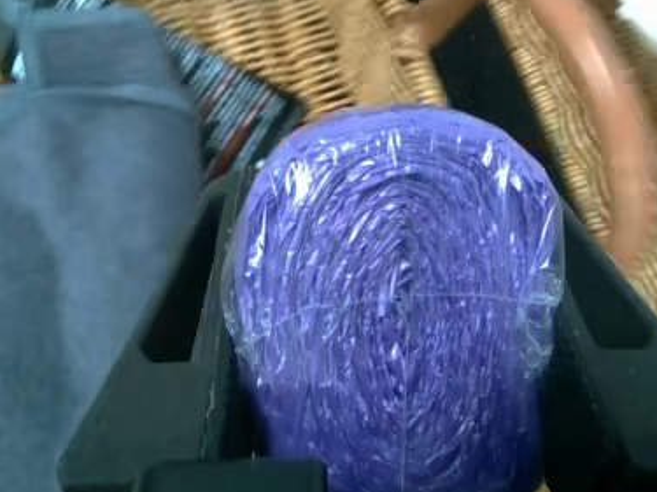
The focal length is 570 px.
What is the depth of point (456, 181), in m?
0.078
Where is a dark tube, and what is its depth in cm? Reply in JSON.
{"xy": [11, 2], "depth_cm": 19.7}
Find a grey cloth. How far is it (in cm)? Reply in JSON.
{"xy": [55, 238], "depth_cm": 17.9}
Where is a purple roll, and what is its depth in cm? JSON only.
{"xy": [393, 300], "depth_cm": 7.5}
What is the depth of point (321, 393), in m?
0.076
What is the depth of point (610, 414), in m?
0.067
